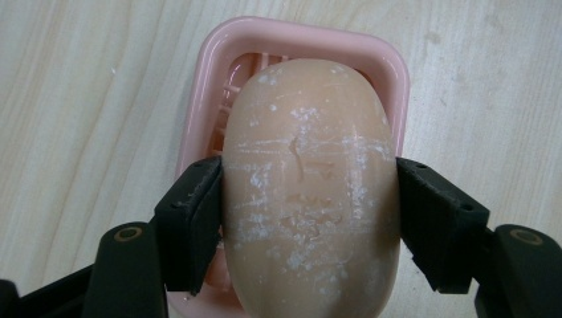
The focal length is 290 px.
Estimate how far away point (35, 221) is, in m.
0.145
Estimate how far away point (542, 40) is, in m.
0.146
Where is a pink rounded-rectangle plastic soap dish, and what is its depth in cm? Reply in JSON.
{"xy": [252, 43], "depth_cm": 12.3}
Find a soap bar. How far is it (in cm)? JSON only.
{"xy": [310, 215], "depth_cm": 7.5}
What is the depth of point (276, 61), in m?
0.129
